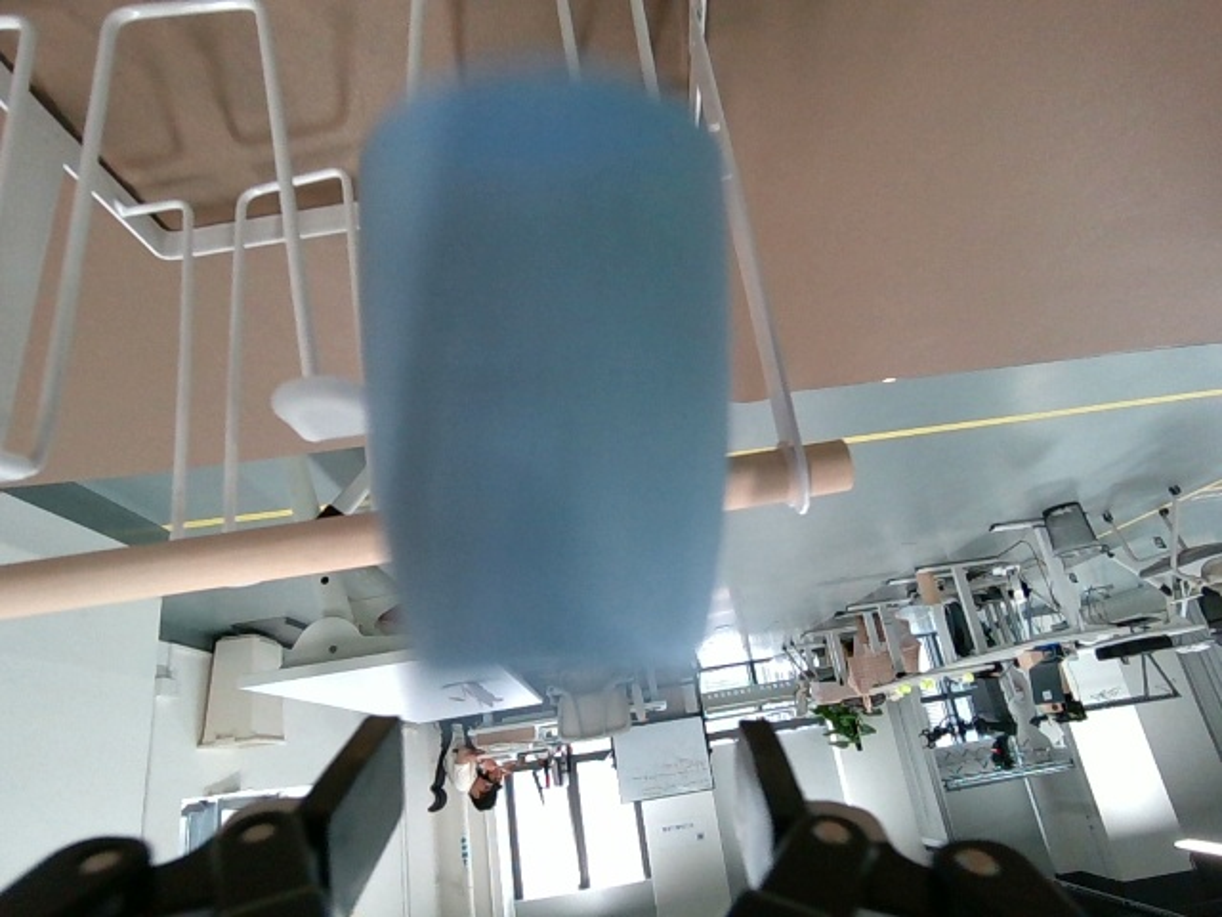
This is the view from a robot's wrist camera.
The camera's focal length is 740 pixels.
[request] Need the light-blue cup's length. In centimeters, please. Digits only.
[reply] 9.8
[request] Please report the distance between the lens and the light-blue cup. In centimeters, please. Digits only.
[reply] 11.7
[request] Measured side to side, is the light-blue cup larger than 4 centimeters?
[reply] Yes
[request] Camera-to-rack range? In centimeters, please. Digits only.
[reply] 29.6
